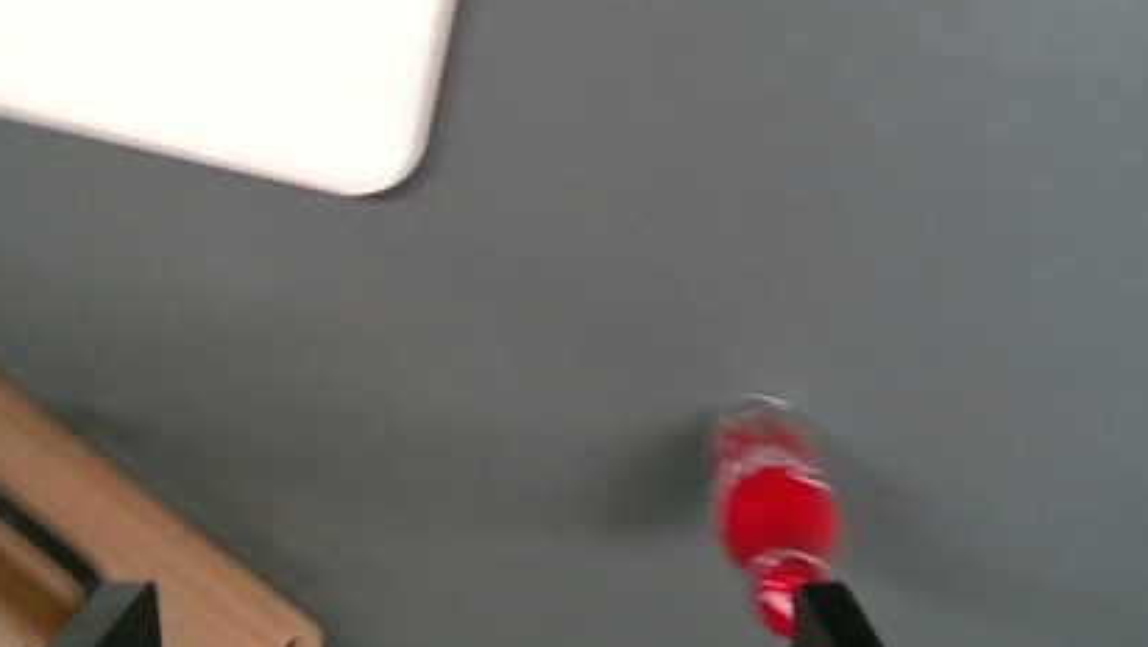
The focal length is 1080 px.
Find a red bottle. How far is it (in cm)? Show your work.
Position in the image: (776, 506)
Opposite edges: (720, 535), (830, 494)
Apparent span = sqrt((830 - 720)^2 + (535 - 494)^2) = 117 px
Real span ≈ 5.2 cm
Depth = focal length * real span / apparent span = 1080 * 5.2 / 117 = 48.0 cm
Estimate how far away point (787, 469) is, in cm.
48.9
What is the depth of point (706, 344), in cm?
57.3
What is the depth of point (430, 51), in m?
0.566
